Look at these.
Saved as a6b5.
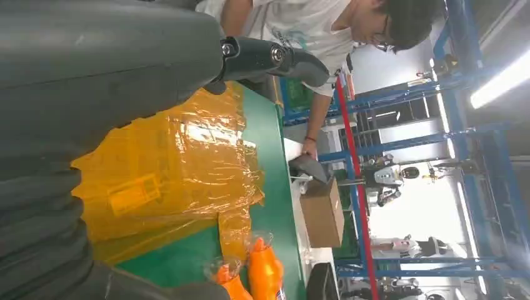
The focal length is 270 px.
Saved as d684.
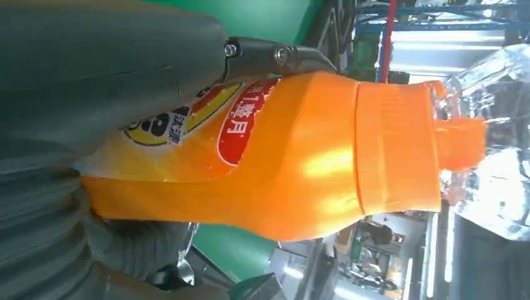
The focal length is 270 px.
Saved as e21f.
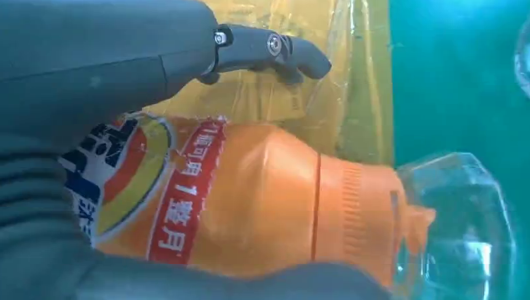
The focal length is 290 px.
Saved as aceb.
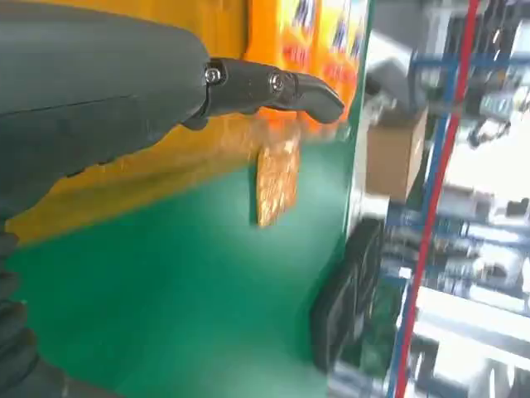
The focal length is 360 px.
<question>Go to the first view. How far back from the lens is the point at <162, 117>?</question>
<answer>About 40.2 cm.</answer>
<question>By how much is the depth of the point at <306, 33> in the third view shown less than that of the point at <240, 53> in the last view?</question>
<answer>23.1 cm.</answer>
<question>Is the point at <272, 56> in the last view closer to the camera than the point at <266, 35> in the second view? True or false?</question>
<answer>True.</answer>
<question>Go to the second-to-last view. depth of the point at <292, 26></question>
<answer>About 17.2 cm.</answer>
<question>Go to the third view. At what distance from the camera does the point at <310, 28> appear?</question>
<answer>About 16.9 cm.</answer>
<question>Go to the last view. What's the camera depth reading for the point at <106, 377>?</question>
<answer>About 29.6 cm.</answer>
